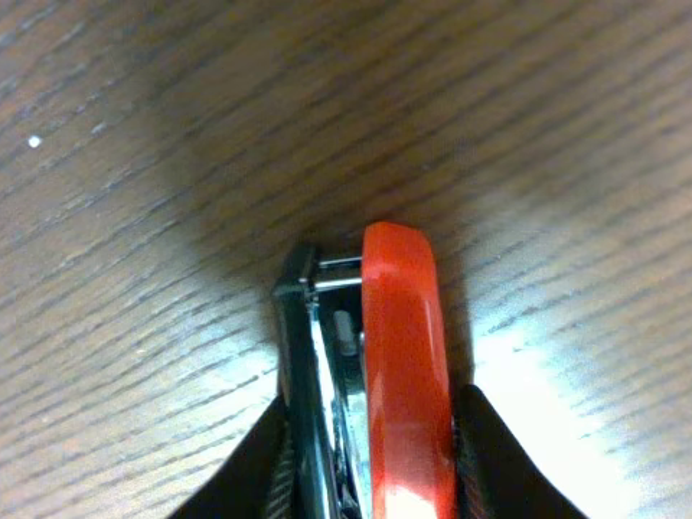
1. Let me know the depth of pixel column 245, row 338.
92 mm
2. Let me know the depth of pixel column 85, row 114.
75 mm
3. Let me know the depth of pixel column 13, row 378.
99 mm
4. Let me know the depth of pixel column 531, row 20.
65 mm
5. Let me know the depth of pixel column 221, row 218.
82 mm
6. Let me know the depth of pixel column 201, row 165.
78 mm
